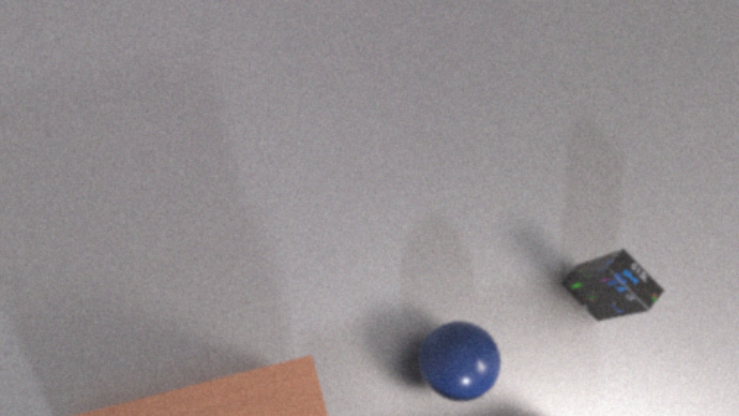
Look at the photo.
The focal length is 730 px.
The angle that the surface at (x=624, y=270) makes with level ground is 1 deg.
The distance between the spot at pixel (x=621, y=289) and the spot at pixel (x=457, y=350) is 5.0in.
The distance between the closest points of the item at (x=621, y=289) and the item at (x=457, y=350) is 3.4in.
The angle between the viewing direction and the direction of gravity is 24 deg.
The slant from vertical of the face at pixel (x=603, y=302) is 0 deg.
